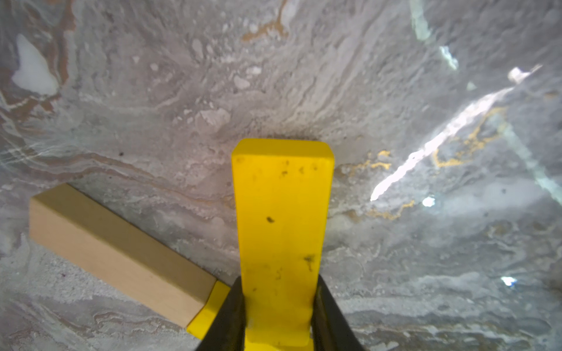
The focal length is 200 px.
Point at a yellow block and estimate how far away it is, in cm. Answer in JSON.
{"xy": [282, 171], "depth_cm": 5.6}
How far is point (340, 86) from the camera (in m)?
0.06
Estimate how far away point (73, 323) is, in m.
0.16
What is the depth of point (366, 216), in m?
0.08
